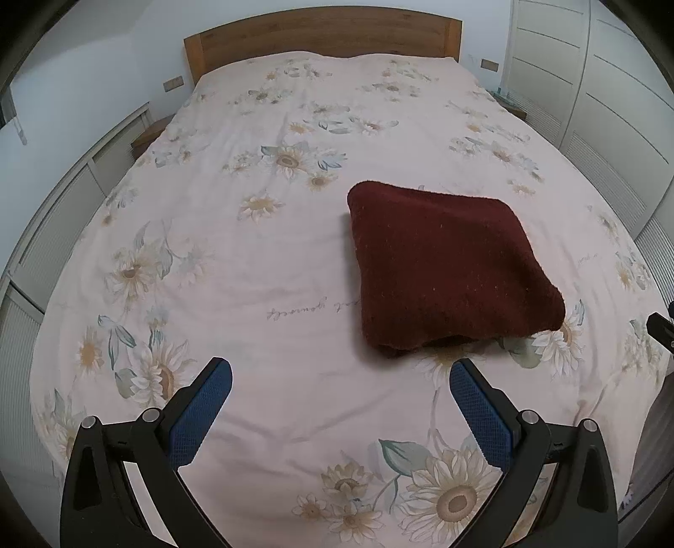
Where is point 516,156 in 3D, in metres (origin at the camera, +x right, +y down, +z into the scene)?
(0.488, -0.353, 0.533)

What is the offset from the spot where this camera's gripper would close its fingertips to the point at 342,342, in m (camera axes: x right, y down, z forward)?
(0.004, 0.028, 0.152)

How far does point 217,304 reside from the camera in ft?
1.003

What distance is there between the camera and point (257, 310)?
0.306 meters

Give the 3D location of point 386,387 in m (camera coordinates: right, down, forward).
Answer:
(0.049, 0.105, 0.253)

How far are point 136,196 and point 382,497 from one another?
720mm

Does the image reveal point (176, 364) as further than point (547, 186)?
No

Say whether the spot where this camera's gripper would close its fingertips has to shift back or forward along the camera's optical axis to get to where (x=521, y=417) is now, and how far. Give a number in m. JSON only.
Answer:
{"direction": "back", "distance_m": 0.067}

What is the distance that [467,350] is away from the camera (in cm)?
26.9

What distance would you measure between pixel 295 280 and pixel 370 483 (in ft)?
0.826

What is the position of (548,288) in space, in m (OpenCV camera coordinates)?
(0.244, 0.004, 0.234)

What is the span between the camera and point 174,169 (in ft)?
1.693

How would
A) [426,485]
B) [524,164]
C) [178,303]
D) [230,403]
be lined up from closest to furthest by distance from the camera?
[426,485] → [230,403] → [178,303] → [524,164]

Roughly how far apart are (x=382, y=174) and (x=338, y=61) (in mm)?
1106

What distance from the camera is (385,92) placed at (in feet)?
2.682

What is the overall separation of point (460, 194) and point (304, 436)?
17.74 inches

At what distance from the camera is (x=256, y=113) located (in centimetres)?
70.8

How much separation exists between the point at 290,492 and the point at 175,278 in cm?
31.1

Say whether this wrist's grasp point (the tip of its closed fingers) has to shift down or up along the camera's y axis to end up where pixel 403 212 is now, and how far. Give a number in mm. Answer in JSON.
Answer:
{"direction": "up", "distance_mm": 128}

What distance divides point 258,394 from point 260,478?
0.089 m

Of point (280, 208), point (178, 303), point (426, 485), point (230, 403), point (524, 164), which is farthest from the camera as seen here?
point (524, 164)

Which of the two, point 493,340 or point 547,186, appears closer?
point 493,340

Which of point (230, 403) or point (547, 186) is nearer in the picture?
point (230, 403)

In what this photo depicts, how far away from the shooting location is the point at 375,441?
0.220m

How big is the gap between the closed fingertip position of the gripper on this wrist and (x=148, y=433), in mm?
96

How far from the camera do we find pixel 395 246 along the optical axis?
0.290 m

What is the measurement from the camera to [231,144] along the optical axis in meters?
0.575
